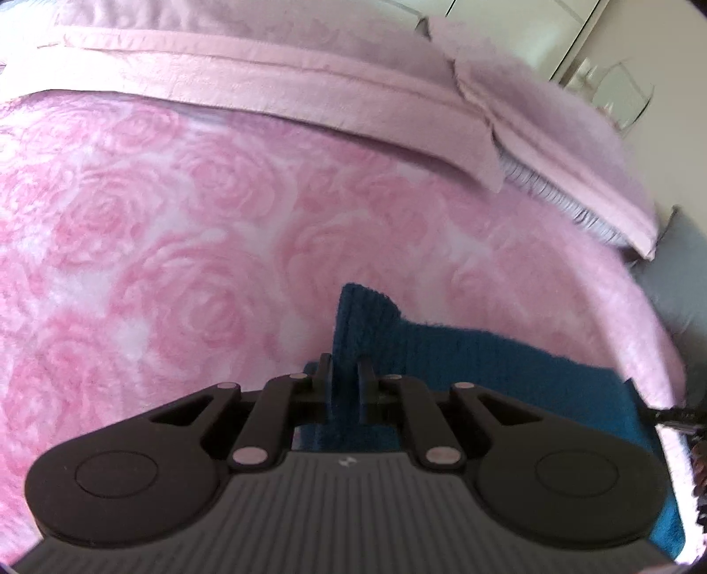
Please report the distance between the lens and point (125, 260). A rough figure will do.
19 cm or so.

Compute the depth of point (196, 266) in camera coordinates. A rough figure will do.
21 cm.

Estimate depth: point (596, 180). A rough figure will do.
Looks like 50 cm.

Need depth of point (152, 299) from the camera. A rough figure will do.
About 18 cm.

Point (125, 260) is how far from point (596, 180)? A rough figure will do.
Straight line: 75 cm.

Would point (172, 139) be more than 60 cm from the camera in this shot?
Nope

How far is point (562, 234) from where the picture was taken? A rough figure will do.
Estimated at 54 cm.

